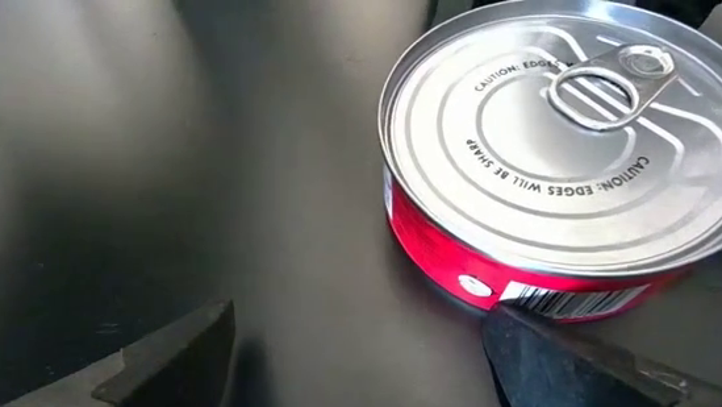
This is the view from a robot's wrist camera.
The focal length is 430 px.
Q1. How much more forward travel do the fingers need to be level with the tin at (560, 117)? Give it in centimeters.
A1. around 0.5 centimeters

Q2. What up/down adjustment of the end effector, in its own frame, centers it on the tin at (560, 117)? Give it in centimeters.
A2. up: 4.9 centimeters

